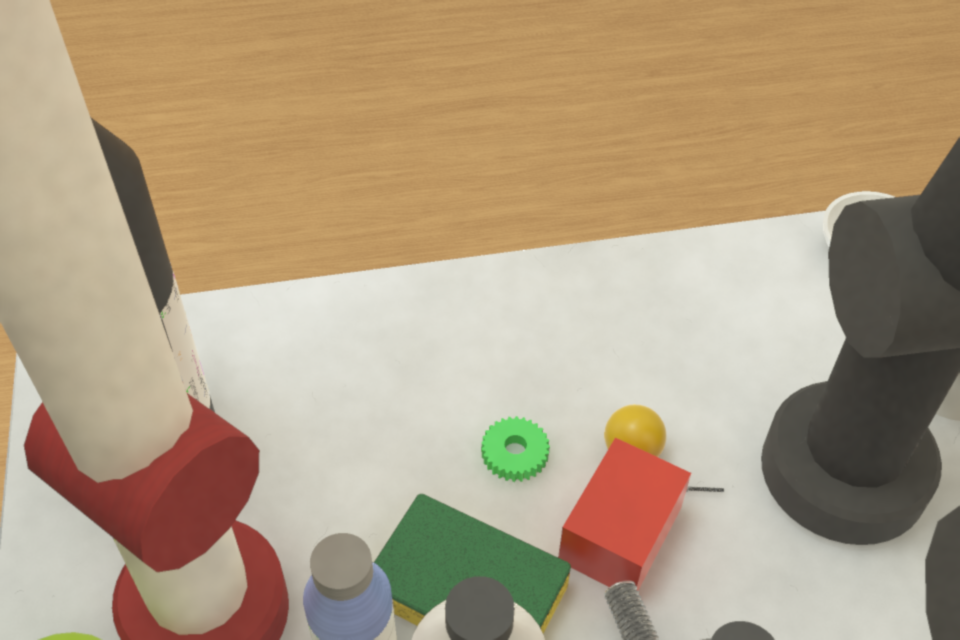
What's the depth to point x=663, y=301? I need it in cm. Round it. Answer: 82cm
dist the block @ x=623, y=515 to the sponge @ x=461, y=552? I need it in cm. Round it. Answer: 10cm
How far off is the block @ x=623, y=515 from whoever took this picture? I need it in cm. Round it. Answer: 66cm
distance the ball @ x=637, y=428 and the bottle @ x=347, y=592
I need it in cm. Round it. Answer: 24cm
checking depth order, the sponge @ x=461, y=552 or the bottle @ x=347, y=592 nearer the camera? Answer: The bottle
